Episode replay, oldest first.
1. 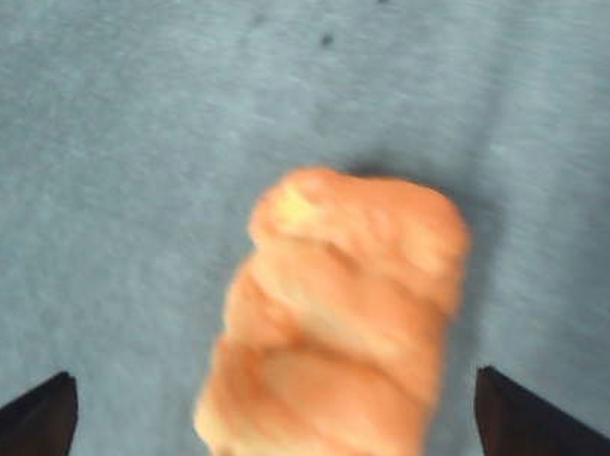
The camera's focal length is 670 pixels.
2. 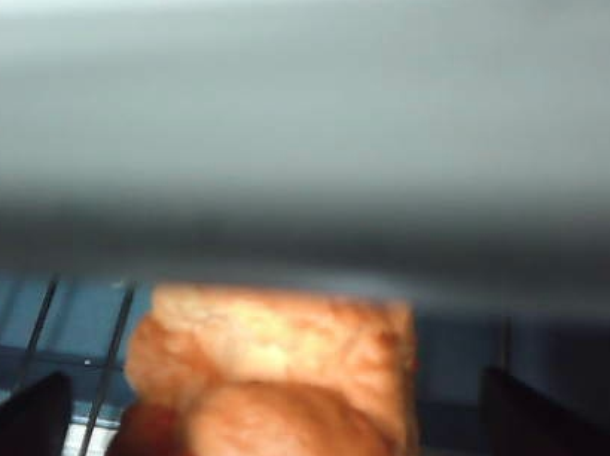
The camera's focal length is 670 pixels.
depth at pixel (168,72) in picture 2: 11 centimeters.
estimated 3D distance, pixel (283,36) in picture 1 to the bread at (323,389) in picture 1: 12 centimeters.
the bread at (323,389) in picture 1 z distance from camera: 15 centimeters.
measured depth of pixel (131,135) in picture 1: 22 centimeters.
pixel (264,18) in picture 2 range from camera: 11 centimeters.
